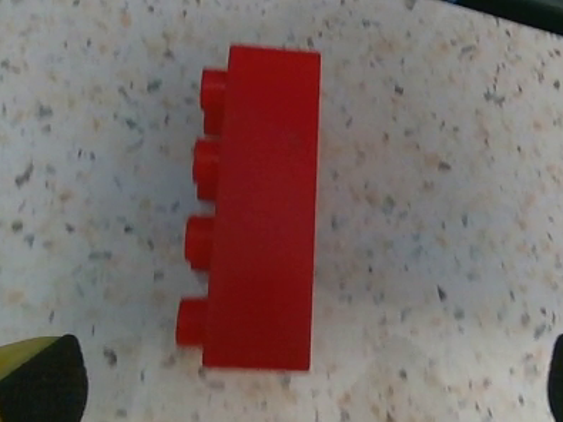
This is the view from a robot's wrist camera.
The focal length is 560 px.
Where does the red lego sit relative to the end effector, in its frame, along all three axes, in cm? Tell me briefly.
The red lego is 1.2 cm left, 1.5 cm up and 2.7 cm forward.
